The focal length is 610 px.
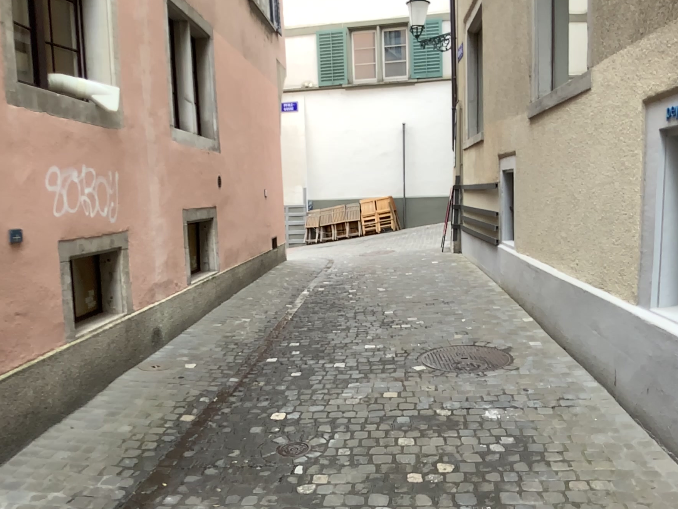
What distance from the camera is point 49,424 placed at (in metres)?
3.68

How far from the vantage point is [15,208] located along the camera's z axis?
11.4 feet

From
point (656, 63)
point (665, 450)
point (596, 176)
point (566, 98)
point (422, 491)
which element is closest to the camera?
point (422, 491)

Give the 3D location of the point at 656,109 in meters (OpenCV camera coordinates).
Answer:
(1.69, -0.77, 3.24)

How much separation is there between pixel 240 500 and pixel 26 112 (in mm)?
2501

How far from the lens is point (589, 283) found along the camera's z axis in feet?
14.2

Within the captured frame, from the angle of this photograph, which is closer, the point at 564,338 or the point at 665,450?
the point at 665,450

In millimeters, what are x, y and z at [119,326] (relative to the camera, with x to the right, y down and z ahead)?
(-1632, 535, 4561)

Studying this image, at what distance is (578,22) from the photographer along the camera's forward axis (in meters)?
4.50

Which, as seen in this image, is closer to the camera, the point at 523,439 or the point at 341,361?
the point at 523,439

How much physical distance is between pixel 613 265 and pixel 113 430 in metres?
3.30

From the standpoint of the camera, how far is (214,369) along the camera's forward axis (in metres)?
4.88

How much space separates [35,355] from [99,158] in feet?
4.91

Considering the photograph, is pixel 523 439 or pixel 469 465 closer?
pixel 469 465

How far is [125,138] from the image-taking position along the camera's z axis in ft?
16.0

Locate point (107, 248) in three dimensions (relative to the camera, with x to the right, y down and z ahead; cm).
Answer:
(-167, -4, 442)

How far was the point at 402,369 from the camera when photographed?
4625mm

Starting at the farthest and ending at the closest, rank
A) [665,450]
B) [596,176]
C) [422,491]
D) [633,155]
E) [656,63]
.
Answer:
[596,176] → [633,155] → [656,63] → [665,450] → [422,491]

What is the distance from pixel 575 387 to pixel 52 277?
3.40 meters

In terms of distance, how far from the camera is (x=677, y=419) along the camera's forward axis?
301 centimetres

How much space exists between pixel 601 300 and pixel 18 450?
12.0 feet

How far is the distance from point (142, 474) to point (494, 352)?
2825 millimetres

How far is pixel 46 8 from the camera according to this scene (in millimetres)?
4126
